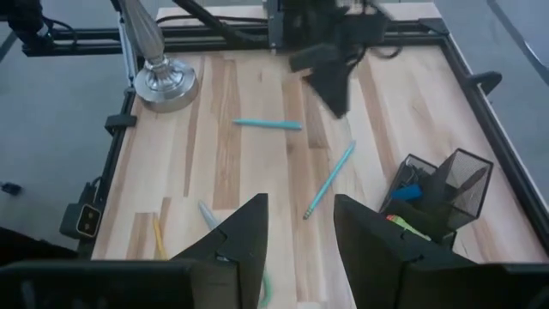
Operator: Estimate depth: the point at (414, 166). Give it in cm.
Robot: 49.3 cm.
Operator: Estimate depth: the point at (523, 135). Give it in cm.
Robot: 162.1 cm.
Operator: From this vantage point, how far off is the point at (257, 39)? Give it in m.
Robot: 0.669 m.
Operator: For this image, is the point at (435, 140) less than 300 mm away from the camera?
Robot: No.
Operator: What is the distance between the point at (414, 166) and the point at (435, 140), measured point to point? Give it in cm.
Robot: 10.5 cm.
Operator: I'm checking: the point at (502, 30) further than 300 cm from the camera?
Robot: No.
